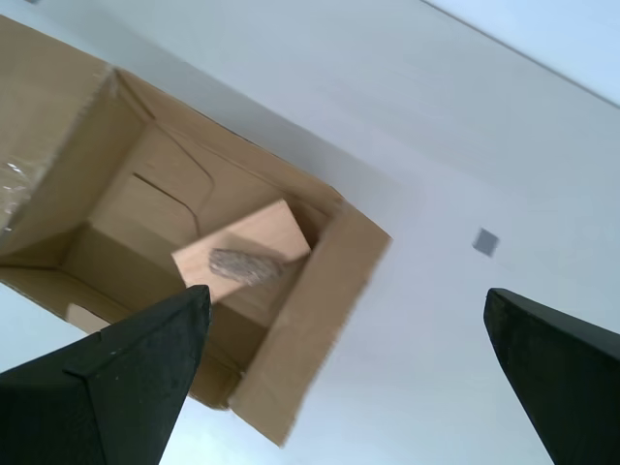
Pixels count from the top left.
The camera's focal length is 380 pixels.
camera to the spot at (x=303, y=152) distance pls
Approx. 440mm.

Which is nearer in depth, the spot at (x=373, y=69) or the spot at (x=67, y=294)?
The spot at (x=67, y=294).

Find the depth of the spot at (x=322, y=357).
Approx. 241mm.

Is the spot at (x=520, y=354) more in the foreground than the spot at (x=575, y=194)?
Yes.

